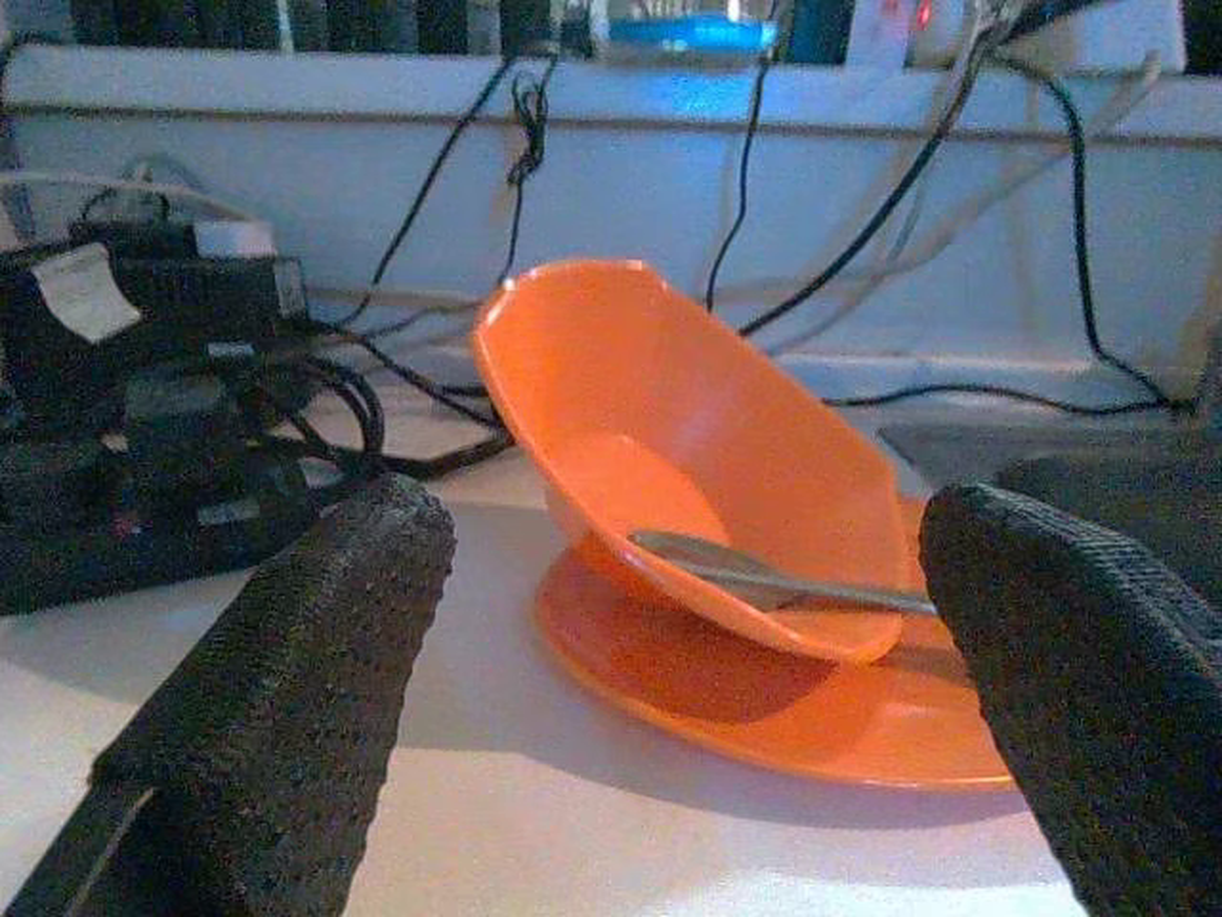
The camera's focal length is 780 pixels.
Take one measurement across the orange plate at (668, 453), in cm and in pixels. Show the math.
Actual span ≈ 17.7 cm
Endpoints: (486, 308), (899, 638)
Span in the image = √((899 − 486)² + (638 − 308)²) = 529 px
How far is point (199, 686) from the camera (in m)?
0.061
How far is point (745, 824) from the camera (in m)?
0.212
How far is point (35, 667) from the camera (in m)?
0.275
